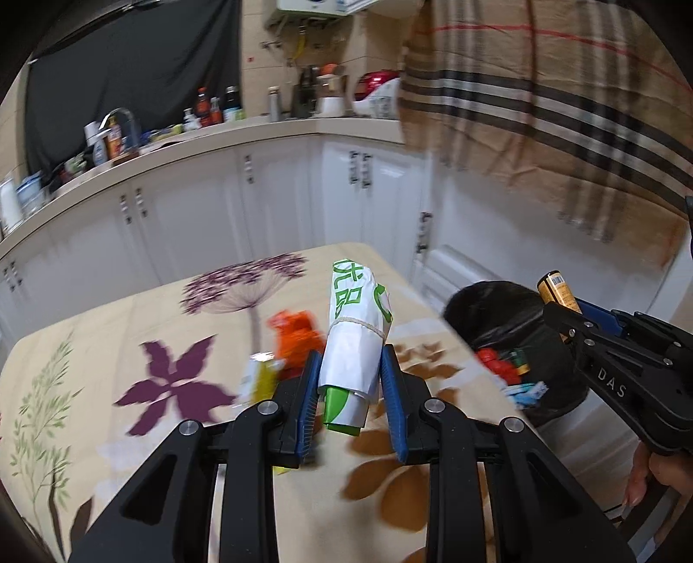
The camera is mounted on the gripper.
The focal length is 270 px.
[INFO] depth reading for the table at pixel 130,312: 27cm
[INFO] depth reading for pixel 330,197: 108cm
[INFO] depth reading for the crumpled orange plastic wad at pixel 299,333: 20cm
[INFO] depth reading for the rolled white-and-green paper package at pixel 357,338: 11cm
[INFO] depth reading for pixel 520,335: 41cm
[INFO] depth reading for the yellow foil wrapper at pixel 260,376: 17cm
